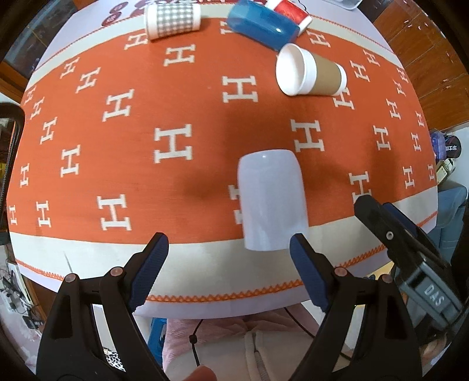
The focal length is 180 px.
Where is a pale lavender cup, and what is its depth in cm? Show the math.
Pixel: (270, 199)
Edges: (266, 150), (278, 250)
Span in the image = √((278 − 266)² + (250 − 150)²) = 101 px
Actual span ≈ 9.4 cm
Distance = focal length × actual span ÷ span in the image = 180 × 9.4 ÷ 101 = 16.8 cm
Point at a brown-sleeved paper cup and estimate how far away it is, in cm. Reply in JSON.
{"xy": [310, 71], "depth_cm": 16.7}
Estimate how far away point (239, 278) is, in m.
0.202
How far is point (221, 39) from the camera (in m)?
0.228
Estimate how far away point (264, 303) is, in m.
0.202
